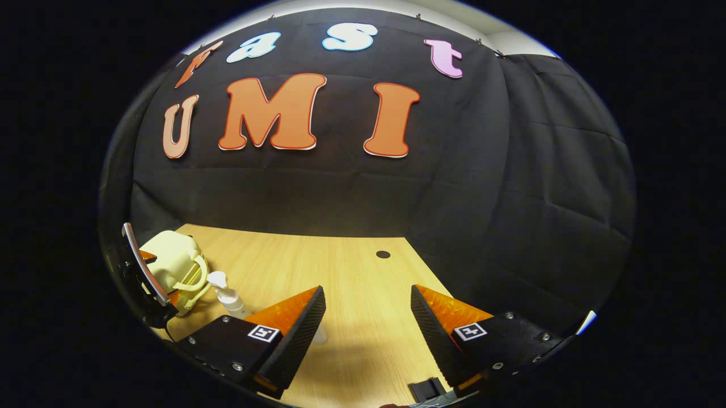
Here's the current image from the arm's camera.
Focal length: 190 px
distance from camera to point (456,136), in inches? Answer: 23.9
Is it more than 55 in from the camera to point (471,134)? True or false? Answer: False.
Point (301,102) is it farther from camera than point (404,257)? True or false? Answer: False.
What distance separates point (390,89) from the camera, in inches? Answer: 19.2
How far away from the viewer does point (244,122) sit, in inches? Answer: 17.4
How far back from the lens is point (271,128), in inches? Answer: 18.8
